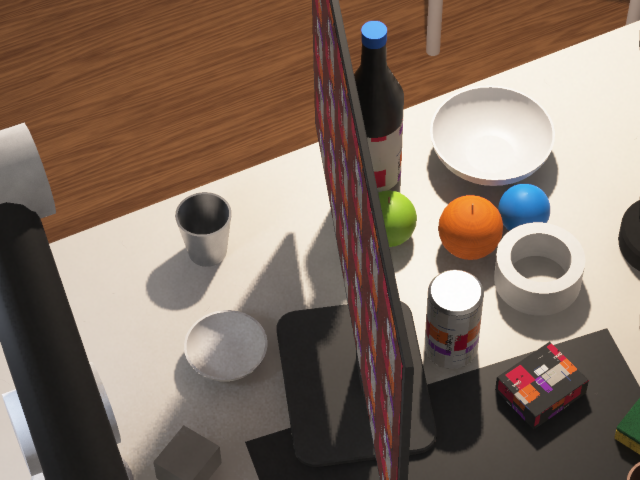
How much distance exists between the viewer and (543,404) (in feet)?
6.37

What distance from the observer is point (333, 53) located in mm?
1711

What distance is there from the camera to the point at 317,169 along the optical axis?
7.227 ft

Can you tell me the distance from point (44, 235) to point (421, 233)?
0.70 metres

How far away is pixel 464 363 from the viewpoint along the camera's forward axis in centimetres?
200.1

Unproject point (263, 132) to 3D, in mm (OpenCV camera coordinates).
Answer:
(-109, -207, 3171)

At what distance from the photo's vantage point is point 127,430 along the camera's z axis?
196.4 centimetres

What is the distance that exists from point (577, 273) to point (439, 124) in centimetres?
30.4

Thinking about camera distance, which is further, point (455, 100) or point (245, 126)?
point (245, 126)

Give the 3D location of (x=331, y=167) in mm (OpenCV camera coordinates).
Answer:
(13, -84, 1907)

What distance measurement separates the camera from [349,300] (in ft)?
6.16

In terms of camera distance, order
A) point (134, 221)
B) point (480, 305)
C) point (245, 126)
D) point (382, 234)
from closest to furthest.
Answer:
point (382, 234)
point (480, 305)
point (134, 221)
point (245, 126)

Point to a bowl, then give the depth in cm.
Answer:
(225, 345), 203.0 cm

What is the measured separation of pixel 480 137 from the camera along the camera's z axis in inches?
87.68

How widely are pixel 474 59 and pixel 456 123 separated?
107.9cm

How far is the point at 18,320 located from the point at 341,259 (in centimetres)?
51.5

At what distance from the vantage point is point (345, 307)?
6.733 ft

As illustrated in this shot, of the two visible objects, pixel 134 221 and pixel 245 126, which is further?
pixel 245 126
